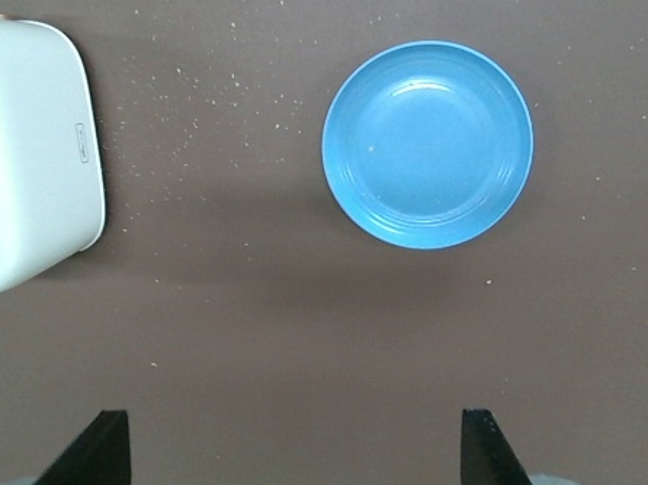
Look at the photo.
Would it be wrong to say the part of the blue plate at [426, 137] is in the left half of the picture? yes
Reading the photo right to left like a line of Arabic text, do you come to the blue plate at [426, 137] after or before the photo's centre? before
